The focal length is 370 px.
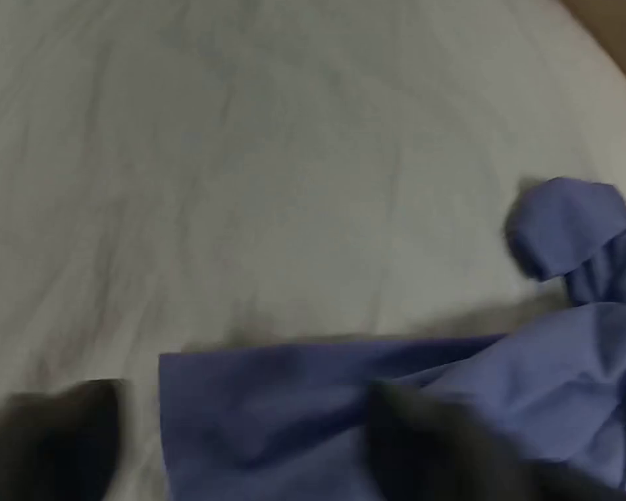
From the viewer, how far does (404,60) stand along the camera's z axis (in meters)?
0.294

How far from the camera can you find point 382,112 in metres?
0.251

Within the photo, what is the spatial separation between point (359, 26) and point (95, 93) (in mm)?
241

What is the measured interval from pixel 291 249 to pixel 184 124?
0.100m

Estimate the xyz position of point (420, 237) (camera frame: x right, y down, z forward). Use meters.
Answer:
(0.062, -0.006, 0.210)

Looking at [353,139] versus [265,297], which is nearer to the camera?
[265,297]

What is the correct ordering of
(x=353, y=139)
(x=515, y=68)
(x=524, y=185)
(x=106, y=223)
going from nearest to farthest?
(x=106, y=223)
(x=353, y=139)
(x=524, y=185)
(x=515, y=68)

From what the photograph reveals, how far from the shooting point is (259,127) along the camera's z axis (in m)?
0.217

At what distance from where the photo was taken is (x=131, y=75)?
0.213 meters

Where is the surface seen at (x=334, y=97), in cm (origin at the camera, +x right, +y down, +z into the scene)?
(1.7, -10.6, 24.6)

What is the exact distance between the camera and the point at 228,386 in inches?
5.86

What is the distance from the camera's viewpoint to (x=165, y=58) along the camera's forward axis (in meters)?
0.227

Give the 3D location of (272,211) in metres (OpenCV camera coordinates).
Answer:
(-0.021, -0.020, 0.193)

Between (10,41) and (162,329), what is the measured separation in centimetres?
28.2

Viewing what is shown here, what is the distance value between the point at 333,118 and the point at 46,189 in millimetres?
181

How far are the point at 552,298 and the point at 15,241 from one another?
31.9cm

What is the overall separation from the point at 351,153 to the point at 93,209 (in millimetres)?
153

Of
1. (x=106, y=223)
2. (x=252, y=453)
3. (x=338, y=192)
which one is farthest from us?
(x=338, y=192)

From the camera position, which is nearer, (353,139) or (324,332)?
(324,332)

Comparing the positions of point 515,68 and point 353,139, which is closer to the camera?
point 353,139

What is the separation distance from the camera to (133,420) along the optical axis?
0.433ft

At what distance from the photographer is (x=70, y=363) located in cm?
13.3

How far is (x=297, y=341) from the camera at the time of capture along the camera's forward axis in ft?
0.546
